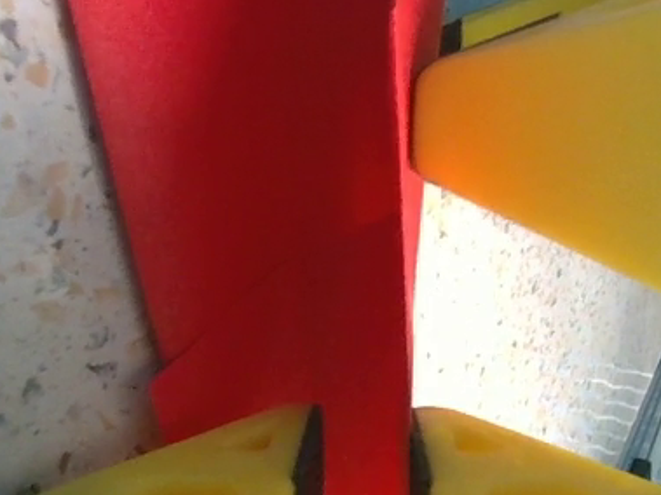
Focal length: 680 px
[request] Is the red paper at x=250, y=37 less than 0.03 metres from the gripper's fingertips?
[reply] No.
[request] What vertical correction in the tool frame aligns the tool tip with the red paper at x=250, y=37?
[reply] Up 0.052 metres.
